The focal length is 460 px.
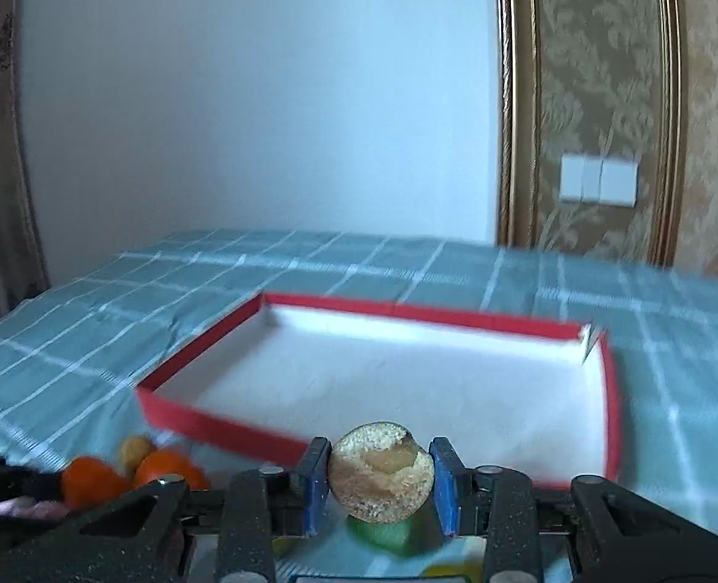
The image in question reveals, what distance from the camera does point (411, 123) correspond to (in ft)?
3.013

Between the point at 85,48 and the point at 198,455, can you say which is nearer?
the point at 198,455

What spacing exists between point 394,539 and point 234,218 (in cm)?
95.4

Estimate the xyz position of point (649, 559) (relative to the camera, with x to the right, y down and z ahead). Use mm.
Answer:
(44, 39, 50)

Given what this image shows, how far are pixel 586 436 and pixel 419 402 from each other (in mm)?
123

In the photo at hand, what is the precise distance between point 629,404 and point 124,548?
352 mm

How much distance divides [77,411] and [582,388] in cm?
41.3

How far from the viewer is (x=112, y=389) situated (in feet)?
1.168

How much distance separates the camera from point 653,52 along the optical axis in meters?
0.712

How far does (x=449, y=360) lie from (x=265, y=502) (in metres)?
0.310

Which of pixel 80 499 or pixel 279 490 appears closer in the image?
pixel 279 490

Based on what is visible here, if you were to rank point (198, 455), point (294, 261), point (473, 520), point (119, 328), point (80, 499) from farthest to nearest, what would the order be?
1. point (294, 261)
2. point (119, 328)
3. point (198, 455)
4. point (80, 499)
5. point (473, 520)

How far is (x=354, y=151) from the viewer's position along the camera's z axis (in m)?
0.956

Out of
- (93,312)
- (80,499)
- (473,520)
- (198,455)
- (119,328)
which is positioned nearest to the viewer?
(473,520)

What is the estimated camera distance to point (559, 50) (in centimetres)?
74.4

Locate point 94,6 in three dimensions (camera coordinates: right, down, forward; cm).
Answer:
(-69.1, -76.5, 87.9)

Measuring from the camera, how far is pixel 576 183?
0.831 meters

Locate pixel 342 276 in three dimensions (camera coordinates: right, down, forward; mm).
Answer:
(-21, -19, 586)

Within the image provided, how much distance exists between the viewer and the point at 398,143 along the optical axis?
93.7 cm

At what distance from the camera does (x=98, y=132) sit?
998 mm

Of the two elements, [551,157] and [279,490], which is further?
[551,157]

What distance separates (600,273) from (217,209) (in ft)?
2.724

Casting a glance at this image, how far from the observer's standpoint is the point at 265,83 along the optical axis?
3.036ft
